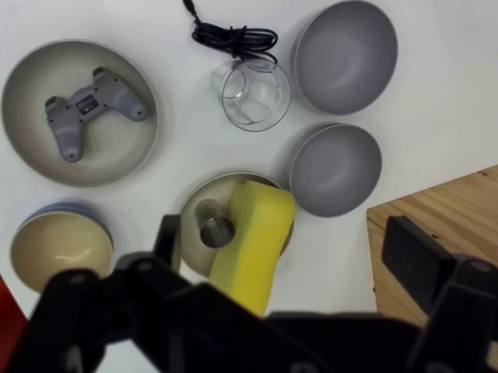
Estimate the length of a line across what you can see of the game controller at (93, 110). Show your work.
True size ~ 13.0 cm
Edge pixels: (54, 135), (129, 88)
Size in the image = sqrt((129 - 54)**2 + (135 - 88)**2) = 89 px
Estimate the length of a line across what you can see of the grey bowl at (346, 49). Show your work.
True size ~ 16.5 cm
Edge pixels: (310, 21), (381, 92)
Size in the image = sqrt((381 - 310)**2 + (92 - 21)**2) = 100 px
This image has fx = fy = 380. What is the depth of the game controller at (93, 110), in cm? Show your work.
Distance from the camera = focal length * true size / size in the image = 380 * 13.0 / 89 = 55.5 cm
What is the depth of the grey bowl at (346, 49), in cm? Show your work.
Distance from the camera = focal length * true size / size in the image = 380 * 16.5 / 100 = 62.7 cm
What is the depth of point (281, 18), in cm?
59.9
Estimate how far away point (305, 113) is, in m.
0.67
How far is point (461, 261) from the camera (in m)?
0.12
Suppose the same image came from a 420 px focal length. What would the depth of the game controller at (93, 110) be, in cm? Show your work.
Distance from the camera = focal length * true size / size in the image = 420 * 13.0 / 89 = 61.3 cm
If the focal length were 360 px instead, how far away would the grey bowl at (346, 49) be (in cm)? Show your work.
Distance from the camera = focal length * true size / size in the image = 360 * 16.5 / 100 = 59.4 cm
